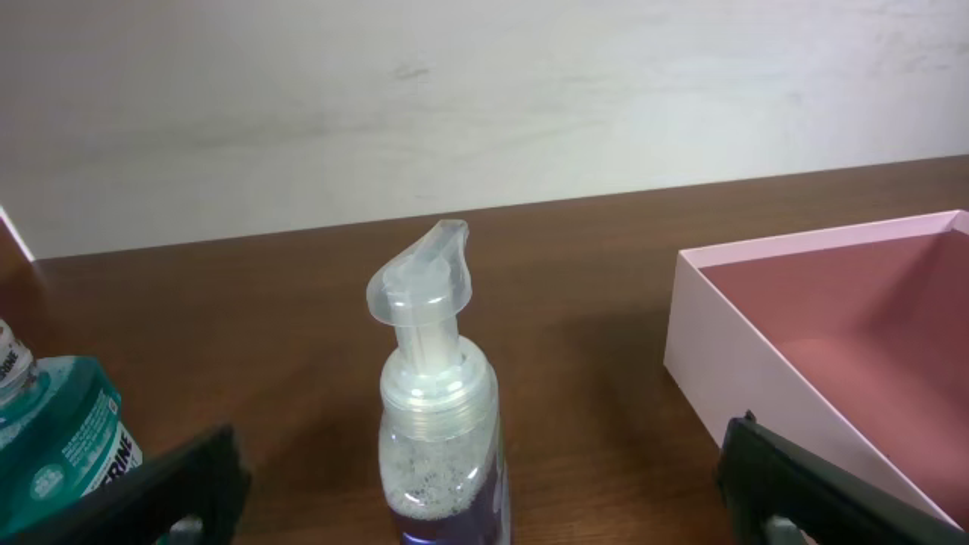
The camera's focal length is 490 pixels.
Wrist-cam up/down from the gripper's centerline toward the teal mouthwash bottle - down
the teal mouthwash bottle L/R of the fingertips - left
